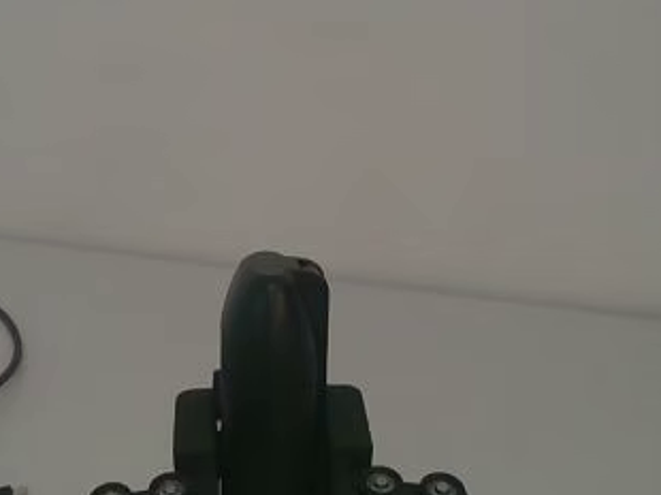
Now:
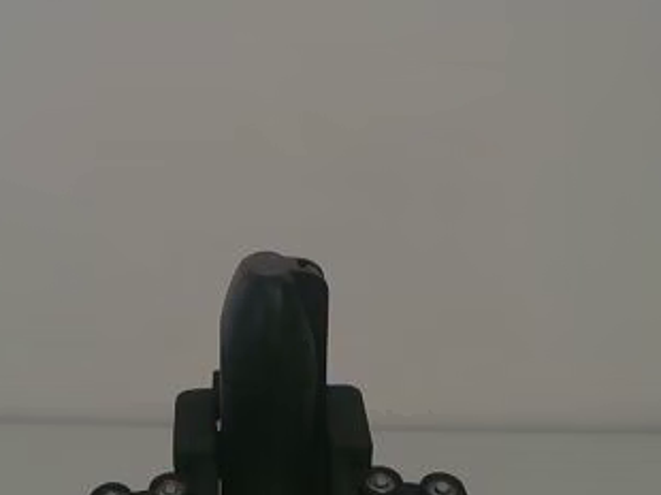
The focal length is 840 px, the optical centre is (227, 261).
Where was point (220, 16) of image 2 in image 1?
[44, 40]
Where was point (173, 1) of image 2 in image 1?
out of view
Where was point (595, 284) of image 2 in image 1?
[372, 312]
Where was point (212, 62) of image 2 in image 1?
[33, 83]
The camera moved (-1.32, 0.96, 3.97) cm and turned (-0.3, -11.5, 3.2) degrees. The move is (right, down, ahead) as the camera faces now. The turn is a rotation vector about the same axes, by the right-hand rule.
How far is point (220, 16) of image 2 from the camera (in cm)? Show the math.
Match in image 1: (44, 40)
Lens distortion: small
Corrected for the turn = (44, 40) rotated by (0.3, 11.5, -3.2) degrees = (203, 46)
Disparity in y = 46 - 16 = 30 px
Pixels from centre = 46 - 261 = -215 px
Depth = (focal length · move down - pixels from centre · move ahead) / disparity = (840 · 0.96 - (-215) · 3.97) / 30 = (806.4 - (-853.55)) / 30 = 1659.95 / 30 = 55.3 cm
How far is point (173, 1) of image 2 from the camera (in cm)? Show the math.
Match in image 1: out of view, so can't triangulate
Depth by eye ≈ 55.4 cm
